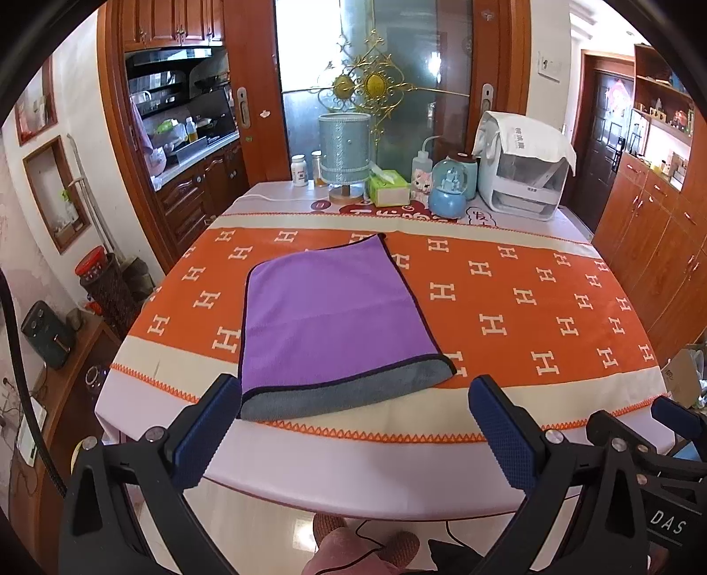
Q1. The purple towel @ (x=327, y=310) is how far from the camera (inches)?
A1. Around 17.4 in.

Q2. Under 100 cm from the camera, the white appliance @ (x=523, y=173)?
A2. yes

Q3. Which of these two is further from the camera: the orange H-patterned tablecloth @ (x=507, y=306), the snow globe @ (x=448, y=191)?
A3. The snow globe, it's more distant.

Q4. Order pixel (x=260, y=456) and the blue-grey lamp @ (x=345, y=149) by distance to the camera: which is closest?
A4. Should be pixel (x=260, y=456).

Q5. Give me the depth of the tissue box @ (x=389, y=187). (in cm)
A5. About 66.8 cm.

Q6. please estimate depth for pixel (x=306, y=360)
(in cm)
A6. It's about 37.6 cm away.

